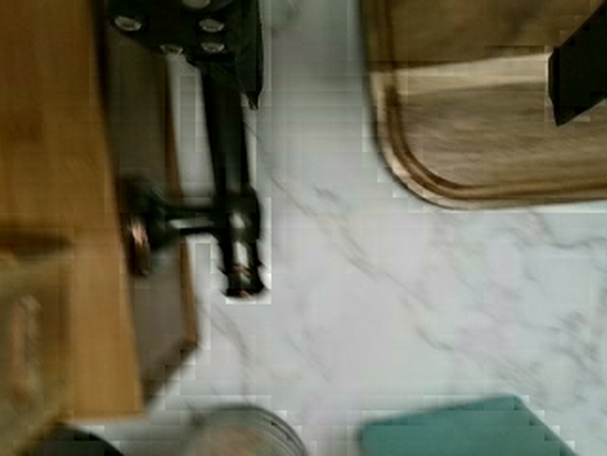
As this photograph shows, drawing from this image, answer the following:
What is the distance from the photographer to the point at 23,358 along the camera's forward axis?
0.229 meters

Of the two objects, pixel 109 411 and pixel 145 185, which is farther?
pixel 145 185

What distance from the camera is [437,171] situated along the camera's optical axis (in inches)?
14.51

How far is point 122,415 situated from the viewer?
0.268 meters

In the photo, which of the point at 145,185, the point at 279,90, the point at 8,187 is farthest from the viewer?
the point at 279,90

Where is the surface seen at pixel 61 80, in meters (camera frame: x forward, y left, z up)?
(0.258, 0.108, 0.066)

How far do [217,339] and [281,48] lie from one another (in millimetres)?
198

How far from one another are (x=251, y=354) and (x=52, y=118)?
8.13 inches

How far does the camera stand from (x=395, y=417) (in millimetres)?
395

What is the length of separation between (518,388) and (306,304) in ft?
0.490

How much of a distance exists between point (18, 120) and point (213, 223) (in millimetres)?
104

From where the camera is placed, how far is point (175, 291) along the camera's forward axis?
0.356 meters

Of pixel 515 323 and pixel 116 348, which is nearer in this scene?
pixel 116 348

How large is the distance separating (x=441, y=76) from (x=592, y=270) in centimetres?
15.8

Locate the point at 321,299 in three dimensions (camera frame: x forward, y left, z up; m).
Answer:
(0.391, -0.012, -0.048)

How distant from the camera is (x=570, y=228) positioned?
0.381m

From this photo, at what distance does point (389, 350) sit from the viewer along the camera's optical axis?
0.392 m

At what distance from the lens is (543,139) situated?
0.367 m

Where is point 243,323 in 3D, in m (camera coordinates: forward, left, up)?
(0.395, 0.040, -0.065)

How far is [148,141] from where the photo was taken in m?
0.333

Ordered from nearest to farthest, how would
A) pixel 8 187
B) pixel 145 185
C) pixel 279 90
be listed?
pixel 8 187
pixel 145 185
pixel 279 90

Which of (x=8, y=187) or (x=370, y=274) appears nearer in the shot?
(x=8, y=187)
